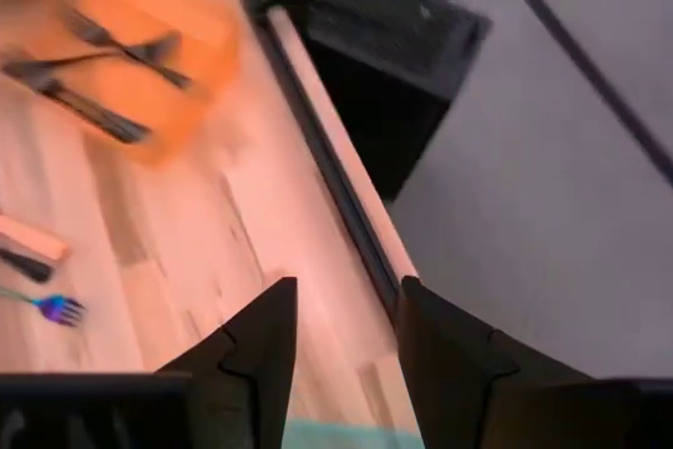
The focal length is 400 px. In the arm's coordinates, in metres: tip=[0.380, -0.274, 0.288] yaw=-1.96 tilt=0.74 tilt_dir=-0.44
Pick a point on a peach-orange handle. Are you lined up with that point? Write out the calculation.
Peach-orange handle: at (31, 237)
Going straight down, the gripper lands at: (303, 361)
Offset right in the picture ≈ -0.267 m
Offset up in the picture ≈ 0.112 m
Picture right, in the arm's axes = (cos(yaw), sin(yaw)) = (cos(-1.96), sin(-1.96)) = (-0.379, -0.925)
Picture up, in the arm's axes = (-sin(yaw), cos(yaw)) = (0.925, -0.379)
Move = offset right × picture right + offset up × picture up = -0.267 × (-0.379, -0.925) + 0.112 × (0.925, -0.379) = (0.205, 0.205) m
Target = tip + move = (0.380, -0.274) + (0.205, 0.205) = (0.585, -0.069) m
Length of the move = √(0.205² + 0.205²) = 0.290 m
Lined up (within 0.02 m)? 0.290 ≥ 0.02, so no
